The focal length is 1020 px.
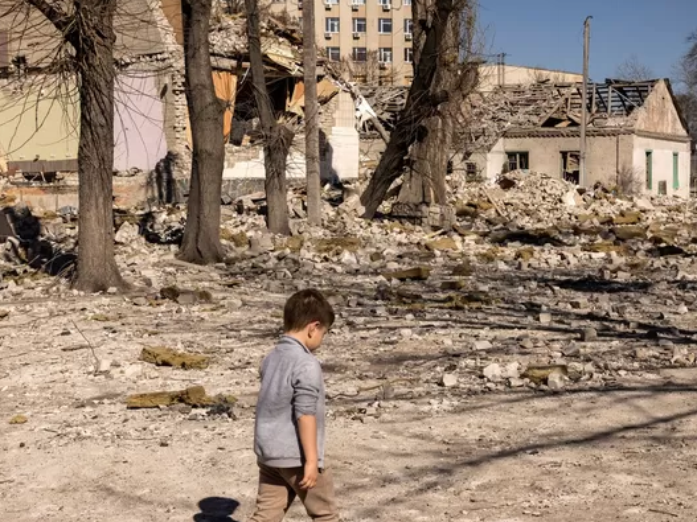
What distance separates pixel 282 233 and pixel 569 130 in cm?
2372

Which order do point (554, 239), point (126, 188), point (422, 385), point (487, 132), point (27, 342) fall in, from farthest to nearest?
point (487, 132)
point (126, 188)
point (554, 239)
point (27, 342)
point (422, 385)

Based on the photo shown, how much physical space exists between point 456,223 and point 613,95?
2205 centimetres

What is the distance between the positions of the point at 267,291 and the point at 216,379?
479 cm

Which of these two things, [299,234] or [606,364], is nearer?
[606,364]

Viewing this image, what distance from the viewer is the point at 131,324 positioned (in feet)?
33.2

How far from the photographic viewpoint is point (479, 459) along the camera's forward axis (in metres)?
5.46

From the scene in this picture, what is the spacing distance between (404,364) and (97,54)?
566 cm

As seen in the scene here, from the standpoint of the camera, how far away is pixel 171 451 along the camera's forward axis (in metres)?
5.83

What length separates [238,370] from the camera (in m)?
7.97

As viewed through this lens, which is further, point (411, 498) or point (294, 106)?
point (294, 106)

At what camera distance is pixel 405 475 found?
524cm

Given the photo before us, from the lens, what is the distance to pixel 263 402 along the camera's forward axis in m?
3.88

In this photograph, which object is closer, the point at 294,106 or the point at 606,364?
the point at 606,364

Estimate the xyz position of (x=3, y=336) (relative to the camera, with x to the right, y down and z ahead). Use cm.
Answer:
(-333, 73, 971)

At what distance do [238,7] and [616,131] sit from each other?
24013mm

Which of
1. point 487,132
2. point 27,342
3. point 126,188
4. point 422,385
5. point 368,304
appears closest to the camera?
point 422,385

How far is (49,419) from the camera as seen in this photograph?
21.7ft

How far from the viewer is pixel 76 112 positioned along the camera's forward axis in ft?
87.0

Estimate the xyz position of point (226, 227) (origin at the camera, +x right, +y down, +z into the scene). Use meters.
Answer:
(-2.35, -0.64, 19.66)

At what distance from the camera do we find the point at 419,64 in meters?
20.1

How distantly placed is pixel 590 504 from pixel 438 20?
15490mm

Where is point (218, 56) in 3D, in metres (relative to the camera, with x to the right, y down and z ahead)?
(-3.44, -5.44, 26.92)
